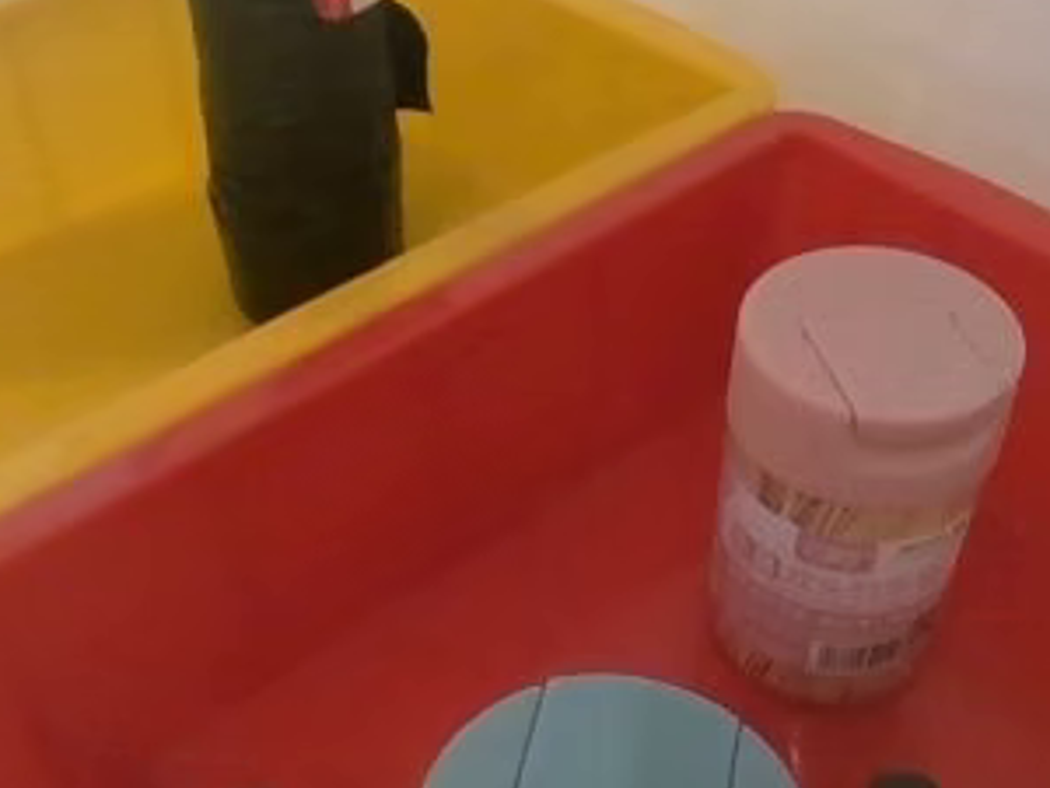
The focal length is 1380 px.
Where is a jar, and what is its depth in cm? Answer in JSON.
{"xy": [876, 362], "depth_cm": 22.9}
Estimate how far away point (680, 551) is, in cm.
30.8
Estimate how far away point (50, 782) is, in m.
0.25
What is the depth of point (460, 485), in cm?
29.0
